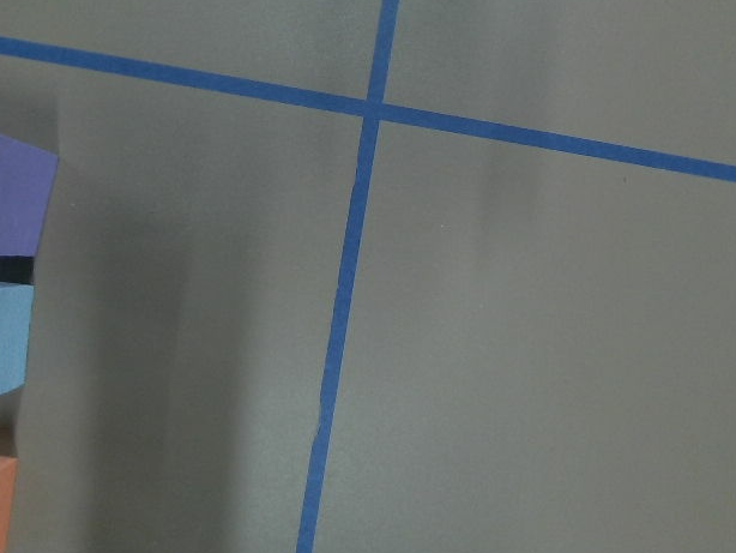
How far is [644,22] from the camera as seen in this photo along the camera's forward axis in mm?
348

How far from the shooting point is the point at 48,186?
1.066 feet

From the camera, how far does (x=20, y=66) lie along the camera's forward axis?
1.066 ft

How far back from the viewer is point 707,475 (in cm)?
36.3

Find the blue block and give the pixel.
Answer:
(8, 341)

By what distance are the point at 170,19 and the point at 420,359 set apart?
9.97 inches

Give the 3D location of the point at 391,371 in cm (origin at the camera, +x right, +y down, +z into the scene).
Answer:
(1.5, 5.9, 34.6)

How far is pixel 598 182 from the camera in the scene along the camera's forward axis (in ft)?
1.149

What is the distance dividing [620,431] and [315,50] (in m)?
0.308

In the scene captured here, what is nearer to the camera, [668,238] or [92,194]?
[92,194]

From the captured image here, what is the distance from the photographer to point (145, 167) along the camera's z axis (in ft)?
1.088

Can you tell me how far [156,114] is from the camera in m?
0.331

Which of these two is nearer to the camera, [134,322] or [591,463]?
[134,322]

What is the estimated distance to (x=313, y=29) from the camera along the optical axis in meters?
0.335

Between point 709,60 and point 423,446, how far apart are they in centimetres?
30.7

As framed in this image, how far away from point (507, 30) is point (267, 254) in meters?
0.203

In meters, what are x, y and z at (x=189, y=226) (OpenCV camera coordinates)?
(-0.107, -0.030, 0.335)
